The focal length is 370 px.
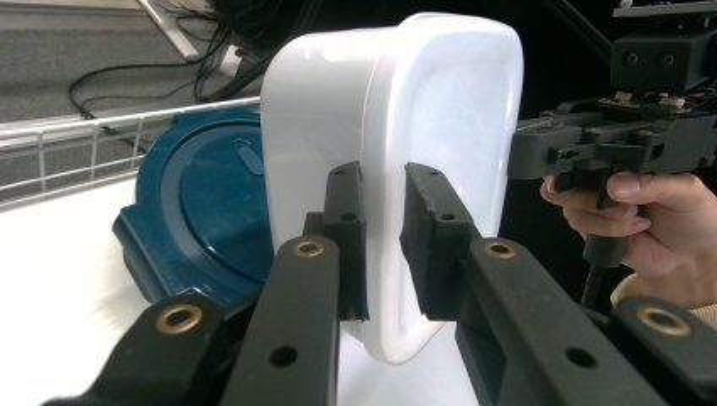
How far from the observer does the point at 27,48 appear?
1.234 meters

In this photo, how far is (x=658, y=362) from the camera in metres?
0.052

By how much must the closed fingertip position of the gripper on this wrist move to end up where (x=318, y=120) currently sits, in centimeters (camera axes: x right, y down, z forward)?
(-1.9, -2.5, 2.5)

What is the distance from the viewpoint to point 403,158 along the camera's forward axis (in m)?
0.120

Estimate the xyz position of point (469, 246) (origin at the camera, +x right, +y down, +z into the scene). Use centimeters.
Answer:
(2.3, 0.9, 7.8)

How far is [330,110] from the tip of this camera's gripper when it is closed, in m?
0.037

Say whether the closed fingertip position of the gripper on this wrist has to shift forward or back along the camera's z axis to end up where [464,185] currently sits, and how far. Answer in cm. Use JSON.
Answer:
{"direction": "forward", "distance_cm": 8.0}

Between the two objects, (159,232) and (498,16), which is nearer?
(159,232)

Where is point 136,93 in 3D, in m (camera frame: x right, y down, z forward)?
(-0.835, -0.411, 1.367)

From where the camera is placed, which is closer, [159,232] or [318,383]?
[318,383]

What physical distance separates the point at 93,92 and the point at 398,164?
1536mm

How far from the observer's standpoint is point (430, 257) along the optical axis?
84 millimetres

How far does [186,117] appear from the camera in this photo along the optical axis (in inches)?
8.46

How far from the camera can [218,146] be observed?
8.44 inches

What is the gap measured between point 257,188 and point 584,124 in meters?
0.201

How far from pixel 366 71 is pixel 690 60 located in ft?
0.650

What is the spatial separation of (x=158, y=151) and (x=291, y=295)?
16.7 centimetres

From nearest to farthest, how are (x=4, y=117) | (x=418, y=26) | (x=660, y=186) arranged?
(x=418, y=26) < (x=660, y=186) < (x=4, y=117)

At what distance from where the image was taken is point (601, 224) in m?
0.240

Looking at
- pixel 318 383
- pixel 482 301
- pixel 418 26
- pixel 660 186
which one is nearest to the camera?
pixel 318 383

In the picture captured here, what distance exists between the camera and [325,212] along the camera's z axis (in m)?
0.086

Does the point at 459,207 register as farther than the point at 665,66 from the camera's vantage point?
No

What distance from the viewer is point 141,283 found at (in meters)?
0.171

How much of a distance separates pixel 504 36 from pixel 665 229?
176mm

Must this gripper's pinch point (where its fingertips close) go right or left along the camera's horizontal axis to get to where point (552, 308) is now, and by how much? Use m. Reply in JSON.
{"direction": "right", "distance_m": 0.027}

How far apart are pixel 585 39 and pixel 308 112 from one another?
47.37 inches

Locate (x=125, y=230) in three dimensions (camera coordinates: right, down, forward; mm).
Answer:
(-106, 13, 166)
